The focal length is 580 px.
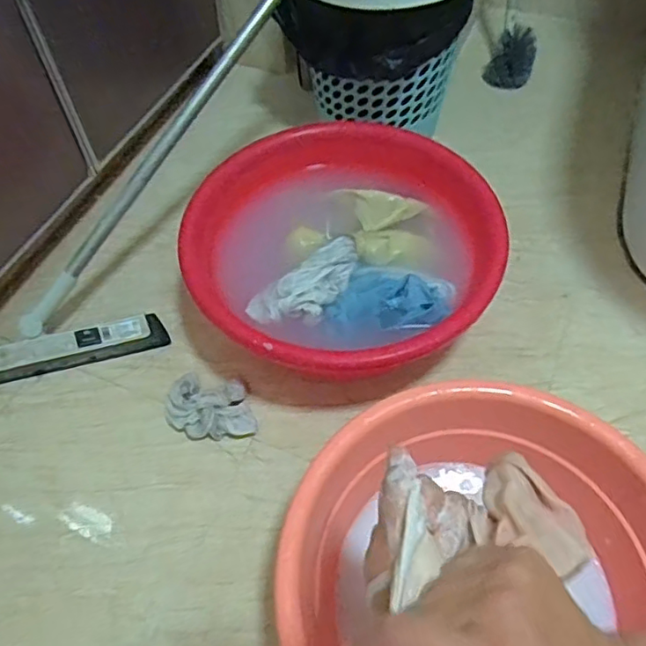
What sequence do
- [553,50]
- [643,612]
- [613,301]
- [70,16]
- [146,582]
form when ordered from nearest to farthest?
[643,612]
[146,582]
[613,301]
[70,16]
[553,50]

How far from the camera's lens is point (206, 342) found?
29.19 inches

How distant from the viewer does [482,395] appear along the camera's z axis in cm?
54.6

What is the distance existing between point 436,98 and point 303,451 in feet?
1.77

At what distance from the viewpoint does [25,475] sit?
645 millimetres

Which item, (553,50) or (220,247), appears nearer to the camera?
(220,247)

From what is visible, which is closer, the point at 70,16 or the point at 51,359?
the point at 51,359

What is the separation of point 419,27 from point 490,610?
0.70 metres

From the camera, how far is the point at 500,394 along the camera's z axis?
21.43 inches

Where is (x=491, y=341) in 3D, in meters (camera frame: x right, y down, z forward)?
(0.210, 0.023, 0.723)

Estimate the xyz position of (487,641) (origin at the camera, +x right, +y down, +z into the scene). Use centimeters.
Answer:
(6.6, 12.7, 23.2)

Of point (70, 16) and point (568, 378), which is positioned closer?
point (568, 378)

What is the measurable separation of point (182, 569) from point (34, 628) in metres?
0.15

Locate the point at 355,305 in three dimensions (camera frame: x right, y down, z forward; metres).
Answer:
(0.037, -0.020, 0.661)

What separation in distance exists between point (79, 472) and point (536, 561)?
0.53m

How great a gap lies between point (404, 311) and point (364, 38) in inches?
14.40

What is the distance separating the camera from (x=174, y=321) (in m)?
0.74

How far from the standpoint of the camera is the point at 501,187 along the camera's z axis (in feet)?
2.89

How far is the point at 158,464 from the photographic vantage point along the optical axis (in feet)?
2.11

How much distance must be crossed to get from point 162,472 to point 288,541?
214mm

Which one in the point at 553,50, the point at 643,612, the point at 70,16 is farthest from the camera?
the point at 553,50

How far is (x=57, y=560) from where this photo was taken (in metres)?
0.59

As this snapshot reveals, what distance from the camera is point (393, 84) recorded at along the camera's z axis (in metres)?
0.79
